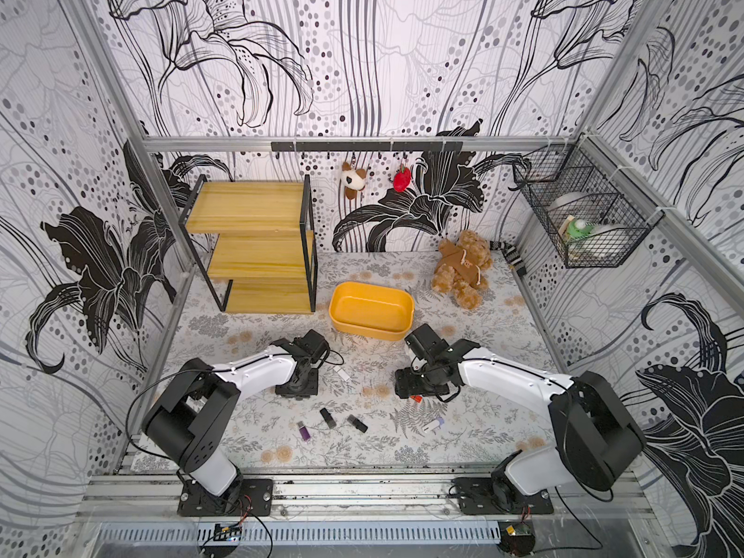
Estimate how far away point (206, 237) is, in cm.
121.3
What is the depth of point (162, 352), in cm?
104.5
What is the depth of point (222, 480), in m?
0.62
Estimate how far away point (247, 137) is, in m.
0.94
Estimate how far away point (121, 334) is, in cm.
88.9
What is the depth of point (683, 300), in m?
0.67
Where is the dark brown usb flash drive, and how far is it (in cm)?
(362, 427), 85.0 cm
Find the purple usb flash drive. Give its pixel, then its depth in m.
(304, 432), 0.845 m
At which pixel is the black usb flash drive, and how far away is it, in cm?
(330, 420), 85.9 cm
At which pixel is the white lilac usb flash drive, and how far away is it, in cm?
(439, 422), 85.2 cm
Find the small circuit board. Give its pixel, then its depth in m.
(230, 533), 0.739 m
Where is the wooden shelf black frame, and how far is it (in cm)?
(265, 231), 81.1 cm
